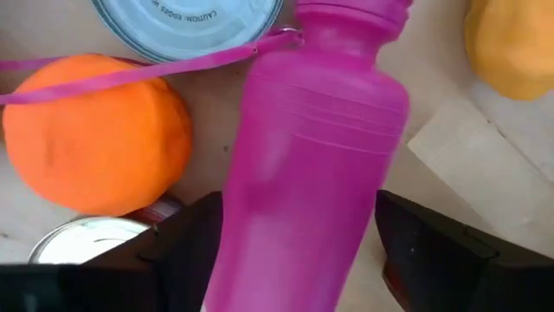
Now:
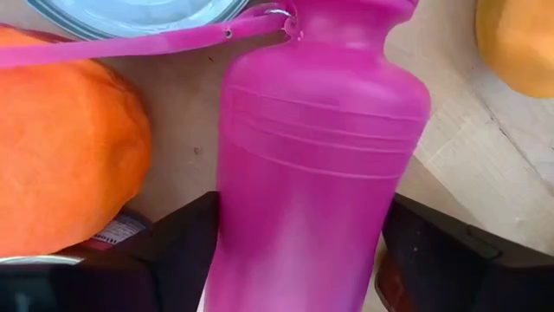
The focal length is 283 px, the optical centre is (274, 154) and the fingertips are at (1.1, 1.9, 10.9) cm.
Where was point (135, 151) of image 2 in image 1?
[181, 143]
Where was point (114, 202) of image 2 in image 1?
[163, 182]
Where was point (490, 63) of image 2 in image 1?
[478, 73]
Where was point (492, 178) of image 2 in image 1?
[496, 178]
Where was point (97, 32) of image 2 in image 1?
[165, 57]
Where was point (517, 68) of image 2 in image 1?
[496, 76]
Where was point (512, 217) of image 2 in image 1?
[521, 217]
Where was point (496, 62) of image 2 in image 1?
[480, 72]
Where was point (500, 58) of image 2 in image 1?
[482, 68]
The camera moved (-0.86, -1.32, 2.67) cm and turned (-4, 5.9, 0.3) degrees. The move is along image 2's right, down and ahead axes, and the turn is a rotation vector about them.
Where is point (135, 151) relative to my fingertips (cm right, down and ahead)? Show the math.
Same point in image 1: (181, 143)
Lens distortion: small
Corrected for the turn = (181, 143) rotated by (4, -5.9, -0.3) degrees = (147, 123)
Disparity in y = 123 − 151 = -28 px
Pixels from centre = 123 − 154 = -31 px
Depth = (focal length × move down − pixels from centre × move ahead) ÷ disparity = (283 × (-1.32) − (-31) × 2.67) ÷ (-28) = (-373.56 − (-82.77)) ÷ (-28) = -290.79 ÷ (-28) = 10.4 cm
Right of the camera = (x − centre x) × depth ÷ focal length = (135 − 274) × 10.4 ÷ 283 = -5.1 cm
Down from the camera = (y − centre y) × depth ÷ focal length = (151 − 154) × 10.4 ÷ 283 = -0.1 cm
Offset = (right, down, depth) − fingertips = (-5.1, -0.1, 10.4) − (1.1, 1.9, 10.9) = (-6.2, -2.0, -0.5) cm
Between the fingers? no
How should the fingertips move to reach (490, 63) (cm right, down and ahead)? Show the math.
Same point in image 1: (478, 73)
Lens distortion: small
Corrected for the turn = (478, 73) rotated by (4, -5.9, -0.3) degrees = (440, 56)
Disparity in x = 440 − 490 = -50 px
Pixels from centre = 440 − 274 = 166 px
Depth = (focal length × move right − pixels from centre × move ahead) ÷ disparity = (283 × (-0.86) − 166 × 2.67) ÷ (-50) = (-243.38 − 443.22) ÷ (-50) = -686.6 ÷ (-50) = 13.7 cm
Right of the camera = (x − centre x) × depth ÷ focal length = (490 − 274) × 13.7 ÷ 283 = 10.5 cm
Down from the camera = (y − centre y) × depth ÷ focal length = (63 − 154) × 13.7 ÷ 283 = -4.4 cm
Offset = (right, down, depth) − fingertips = (10.5, -4.4, 13.7) − (1.1, 1.9, 10.9) = (9.4, -6.3, 2.8) cm
Between the fingers? no
